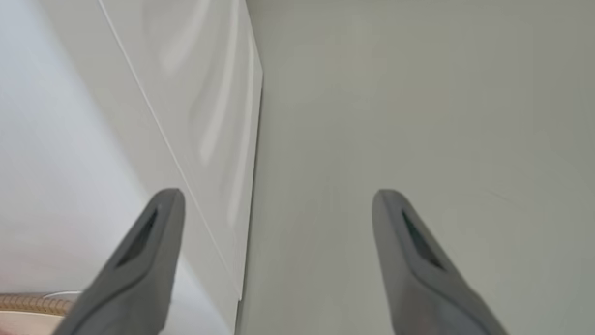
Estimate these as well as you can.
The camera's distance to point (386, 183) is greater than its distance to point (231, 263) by 10.2 cm.
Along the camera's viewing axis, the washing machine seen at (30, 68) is 19.8 cm out.
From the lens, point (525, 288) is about 43.2 cm away.
